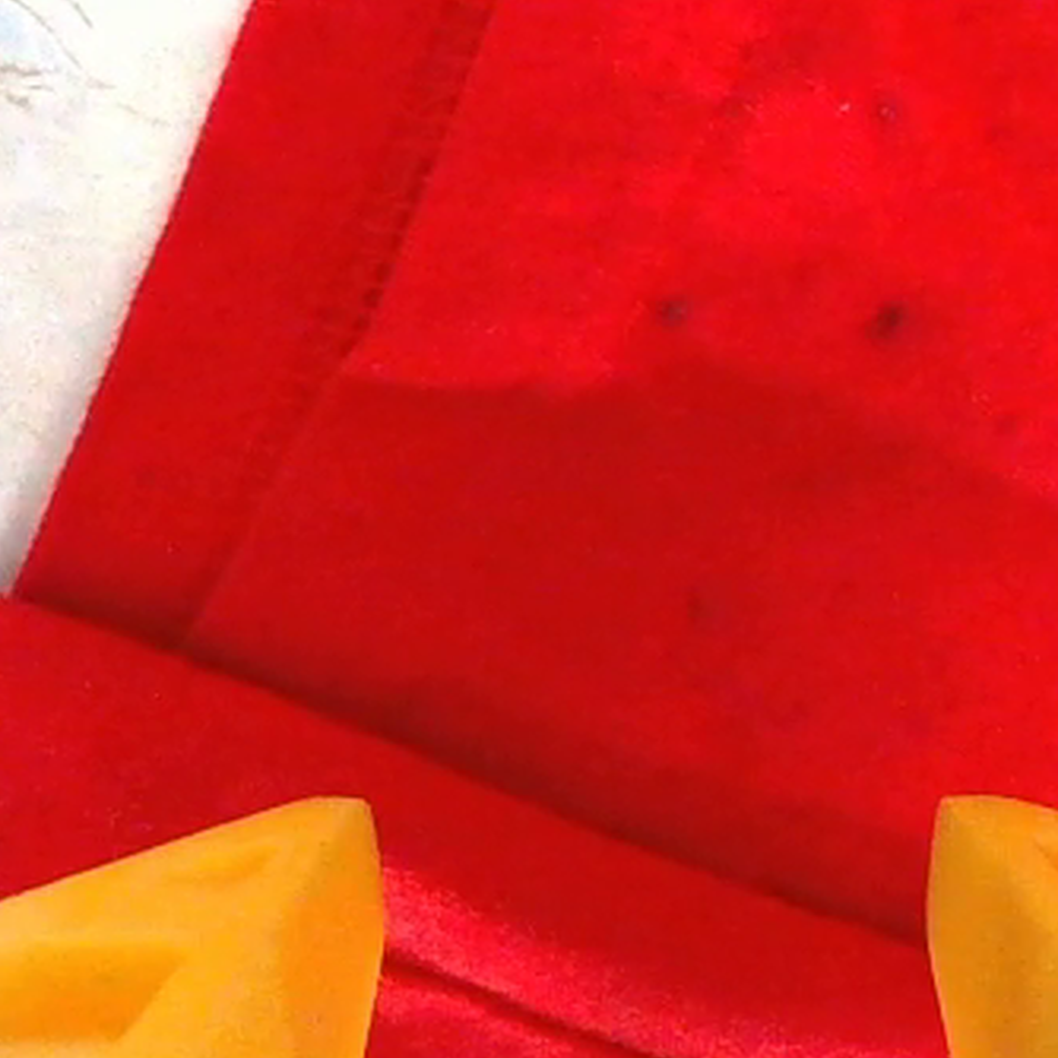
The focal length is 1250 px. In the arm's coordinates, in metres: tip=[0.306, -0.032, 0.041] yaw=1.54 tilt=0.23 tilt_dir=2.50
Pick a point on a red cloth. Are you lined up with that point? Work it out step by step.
Red cloth: at (920, 232)
Going straight down, the gripper lands at: (622, 727)
Offset right in the picture: about 0.026 m
Offset up in the picture: about 0.044 m
Picture right, in the arm's axes = (cos(yaw), sin(yaw)) = (cos(1.54), sin(1.54)) = (0.031, 1.000)
Picture up, in the arm's axes = (-sin(yaw), cos(yaw)) = (-1.000, 0.031)
Move = offset right * picture right + offset up * picture up = 0.026 * (0.031, 1.000) + 0.044 * (-1.000, 0.031) = (-0.043, 0.027) m
Goal = tip + move = (0.306, -0.032) + (-0.043, 0.027) = (0.263, -0.005) m
Length of the move = sqrt((-0.043)^2 + 0.027^2) = 0.051 m
Lined up (within 0.02 m)? 0.051 >= 0.02, so no
